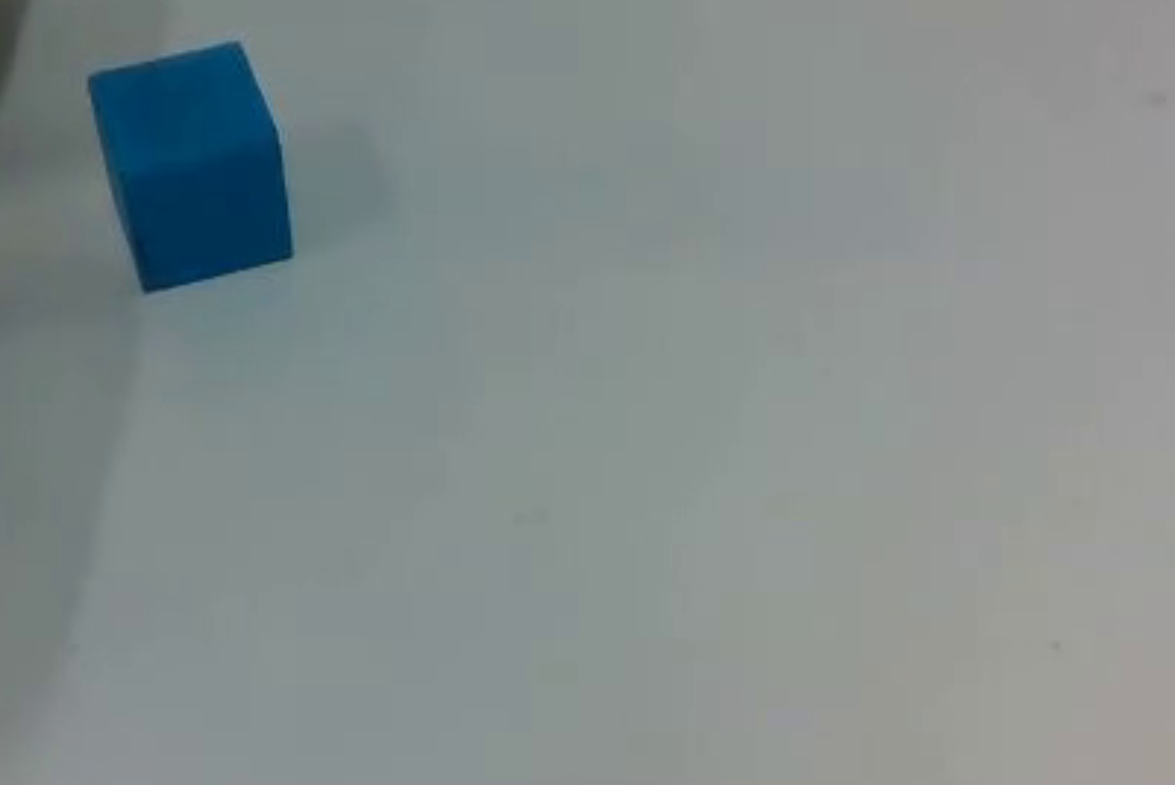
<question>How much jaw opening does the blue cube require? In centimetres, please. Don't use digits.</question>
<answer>five centimetres</answer>
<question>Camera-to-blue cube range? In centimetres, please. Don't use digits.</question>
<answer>fifty-three centimetres</answer>
